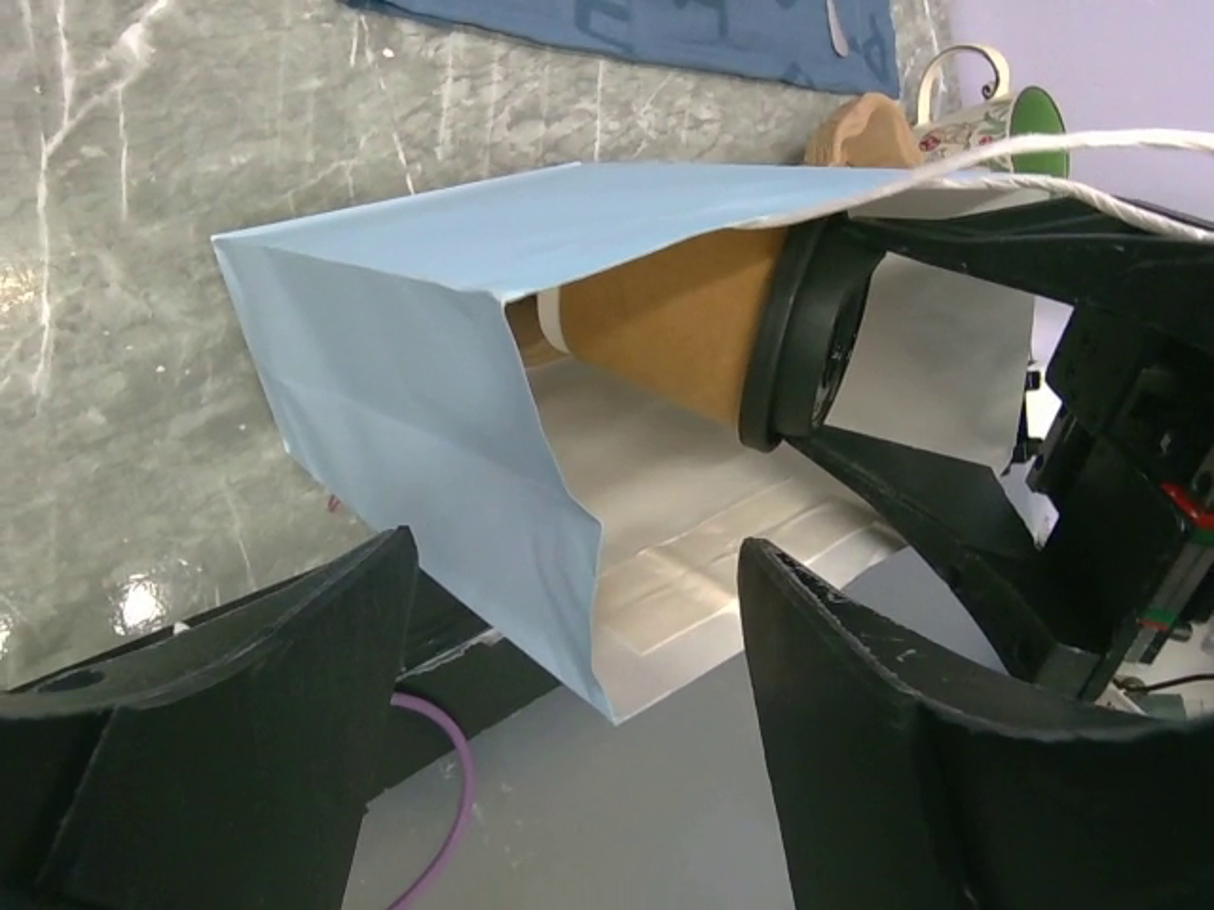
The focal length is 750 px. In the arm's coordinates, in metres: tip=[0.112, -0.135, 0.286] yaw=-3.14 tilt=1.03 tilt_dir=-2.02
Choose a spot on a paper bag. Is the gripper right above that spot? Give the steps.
Paper bag: pixel (503, 450)
Spot straight below the gripper: (269, 491)
Offset right in the image ~ -0.002 m
Offset up in the image ~ 0.019 m
Image right, in the arm's axes = (cos(yaw), sin(yaw)) = (cos(-3.14), sin(-3.14)) = (-1.000, -0.002)
Image up, in the arm's axes = (-sin(yaw), cos(yaw)) = (0.002, -1.000)
Move = offset right * image right + offset up * image up = -0.002 * (-1.000, -0.002) + 0.019 * (0.002, -1.000) = (0.002, -0.019) m
Goal = tip + move = (0.112, -0.135) + (0.002, -0.019) = (0.114, -0.154) m
Length of the move = sqrt(0.002**2 + (-0.019)**2) = 0.019 m
Lined up (within 0.02 m)? 0.019 < 0.02, so yes
